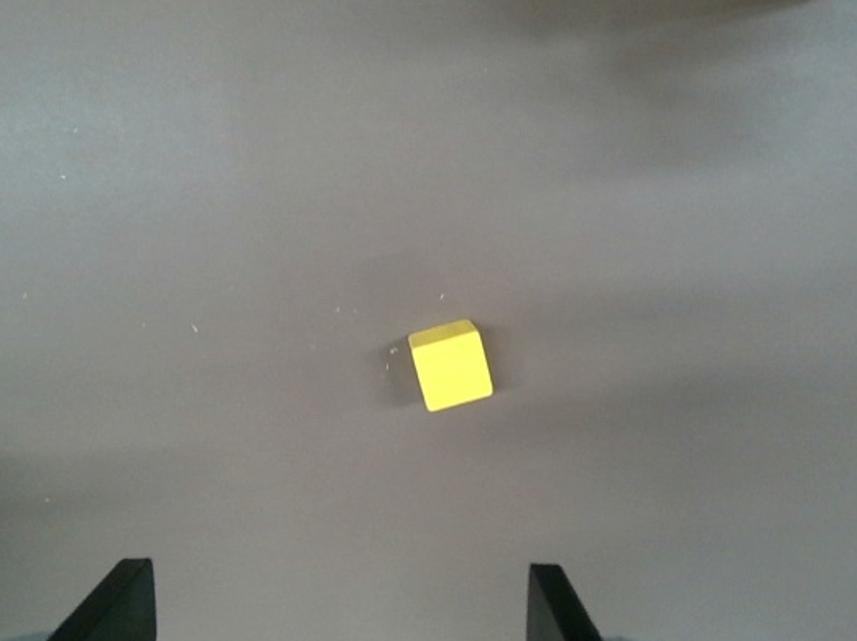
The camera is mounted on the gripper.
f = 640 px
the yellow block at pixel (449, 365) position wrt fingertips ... 5.6 centimeters right, 1.4 centimeters up, 28.9 centimeters forward
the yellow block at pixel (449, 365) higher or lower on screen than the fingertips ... higher
